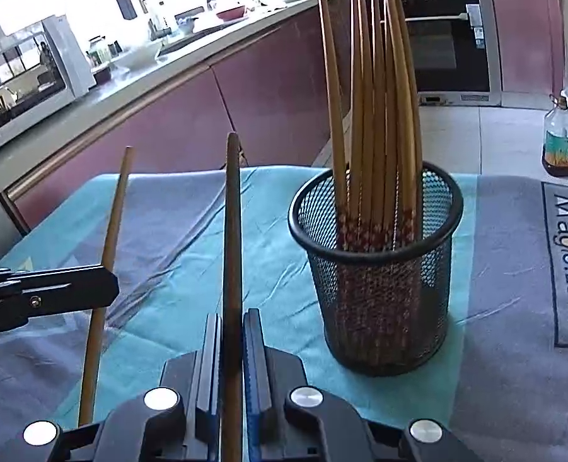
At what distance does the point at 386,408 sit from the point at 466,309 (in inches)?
3.43

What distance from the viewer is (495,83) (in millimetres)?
1926

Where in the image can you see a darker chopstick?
(233,247)

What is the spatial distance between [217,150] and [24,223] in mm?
648

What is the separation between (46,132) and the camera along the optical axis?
26.50 inches

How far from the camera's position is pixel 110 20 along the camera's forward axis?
4.804ft

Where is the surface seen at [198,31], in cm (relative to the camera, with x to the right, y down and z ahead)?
(-35.7, -89.4, 154.2)

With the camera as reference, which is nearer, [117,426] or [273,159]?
[117,426]

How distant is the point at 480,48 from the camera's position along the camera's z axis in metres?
1.836

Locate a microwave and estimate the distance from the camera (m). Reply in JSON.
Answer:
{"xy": [19, 77], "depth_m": 0.723}

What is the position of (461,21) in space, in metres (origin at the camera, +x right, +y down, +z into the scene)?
(1.034, -1.149, 1.777)

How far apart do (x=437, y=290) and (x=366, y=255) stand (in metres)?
0.055

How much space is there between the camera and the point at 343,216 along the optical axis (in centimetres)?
21.9

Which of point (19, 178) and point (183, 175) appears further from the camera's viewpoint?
point (19, 178)

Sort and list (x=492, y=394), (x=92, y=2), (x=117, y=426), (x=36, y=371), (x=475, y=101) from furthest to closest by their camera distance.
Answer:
(x=475, y=101) > (x=92, y=2) > (x=36, y=371) > (x=492, y=394) > (x=117, y=426)

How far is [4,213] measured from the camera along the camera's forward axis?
52.7 cm

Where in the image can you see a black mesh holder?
(378, 272)

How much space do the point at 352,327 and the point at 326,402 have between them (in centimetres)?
12.7

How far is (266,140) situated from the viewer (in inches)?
55.91

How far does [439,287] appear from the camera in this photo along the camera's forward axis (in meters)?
0.186
